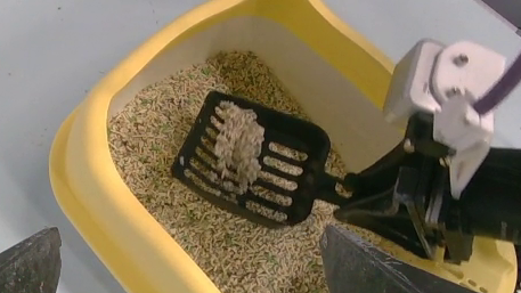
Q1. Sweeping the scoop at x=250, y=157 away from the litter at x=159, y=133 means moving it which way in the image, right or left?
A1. Right

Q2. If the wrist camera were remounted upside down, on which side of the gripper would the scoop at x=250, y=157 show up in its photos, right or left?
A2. Left

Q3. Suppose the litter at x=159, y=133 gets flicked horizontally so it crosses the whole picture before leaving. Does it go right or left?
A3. Right

